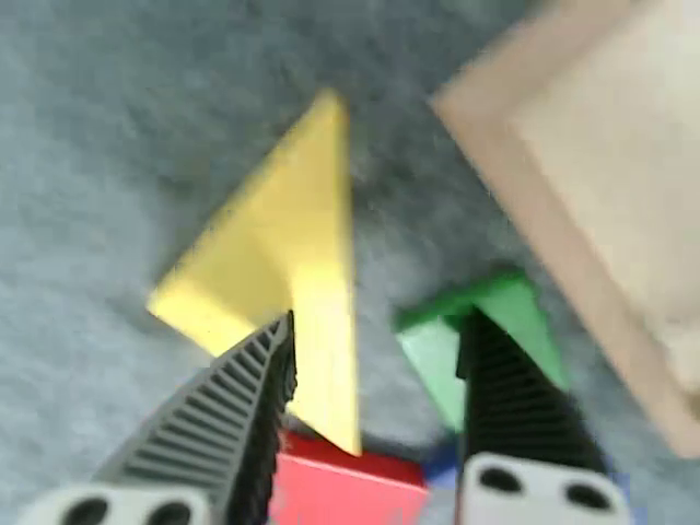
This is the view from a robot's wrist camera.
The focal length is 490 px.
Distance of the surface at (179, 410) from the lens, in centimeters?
9.2 centimeters

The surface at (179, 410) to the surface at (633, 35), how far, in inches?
4.6 inches

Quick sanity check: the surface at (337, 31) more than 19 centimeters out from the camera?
no

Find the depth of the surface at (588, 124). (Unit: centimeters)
10.8 centimeters

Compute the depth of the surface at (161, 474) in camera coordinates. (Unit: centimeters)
7.8 centimeters

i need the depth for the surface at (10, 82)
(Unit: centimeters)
10.4 centimeters

